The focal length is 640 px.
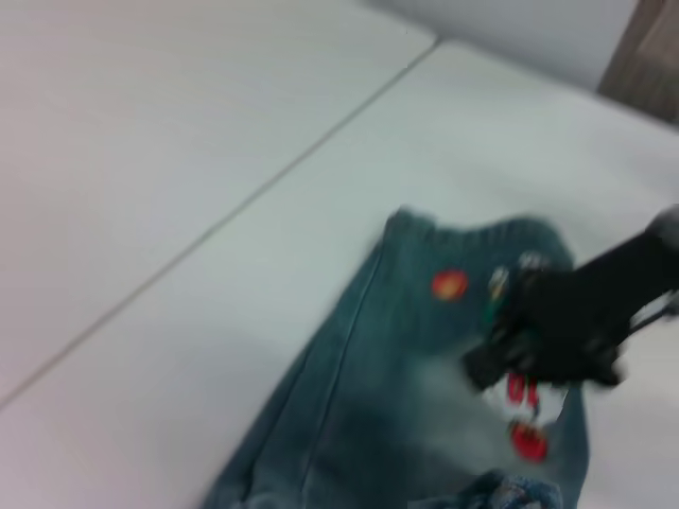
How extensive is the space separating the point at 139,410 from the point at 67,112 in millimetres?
332

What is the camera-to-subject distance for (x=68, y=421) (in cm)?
40.0

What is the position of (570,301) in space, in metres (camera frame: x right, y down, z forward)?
(0.134, 0.025, 0.365)

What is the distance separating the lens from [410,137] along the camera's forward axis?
65.3 cm

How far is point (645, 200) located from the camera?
0.627 meters

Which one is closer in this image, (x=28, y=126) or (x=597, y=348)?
(x=597, y=348)

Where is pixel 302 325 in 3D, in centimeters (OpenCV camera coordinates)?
(-2.1, 5.0, 47.6)

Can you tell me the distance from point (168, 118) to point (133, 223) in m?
0.146

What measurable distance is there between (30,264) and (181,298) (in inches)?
4.48

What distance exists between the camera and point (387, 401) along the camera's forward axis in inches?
16.89

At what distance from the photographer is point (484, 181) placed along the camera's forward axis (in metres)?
0.619

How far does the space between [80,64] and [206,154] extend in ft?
0.625

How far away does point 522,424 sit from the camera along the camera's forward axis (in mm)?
418

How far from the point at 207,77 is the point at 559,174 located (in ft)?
1.219

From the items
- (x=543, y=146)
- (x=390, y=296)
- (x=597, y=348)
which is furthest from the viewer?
(x=543, y=146)

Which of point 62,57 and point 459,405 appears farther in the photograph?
point 62,57

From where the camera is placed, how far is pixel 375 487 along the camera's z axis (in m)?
0.386

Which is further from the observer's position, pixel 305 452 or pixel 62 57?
pixel 62 57

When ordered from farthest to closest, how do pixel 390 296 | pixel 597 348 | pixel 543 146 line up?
pixel 543 146, pixel 390 296, pixel 597 348

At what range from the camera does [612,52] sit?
2.523ft

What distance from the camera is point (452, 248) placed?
0.541 meters

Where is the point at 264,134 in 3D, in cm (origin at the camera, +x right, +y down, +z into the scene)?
(-6.5, -12.0, 62.8)

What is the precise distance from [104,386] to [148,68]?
1.263 feet
